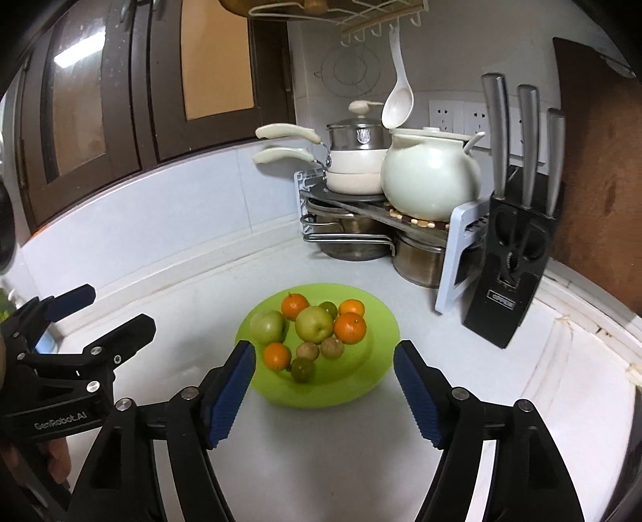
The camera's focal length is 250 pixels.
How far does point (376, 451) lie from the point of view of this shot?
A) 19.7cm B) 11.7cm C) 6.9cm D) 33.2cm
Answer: A) 19.7cm
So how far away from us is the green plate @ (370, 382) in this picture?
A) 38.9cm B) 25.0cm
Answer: B) 25.0cm
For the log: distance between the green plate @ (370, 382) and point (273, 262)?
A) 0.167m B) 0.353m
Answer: B) 0.353m
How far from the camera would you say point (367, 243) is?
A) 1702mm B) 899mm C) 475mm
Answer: C) 475mm
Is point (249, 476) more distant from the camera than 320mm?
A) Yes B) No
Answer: B) No
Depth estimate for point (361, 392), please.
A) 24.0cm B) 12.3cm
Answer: A) 24.0cm
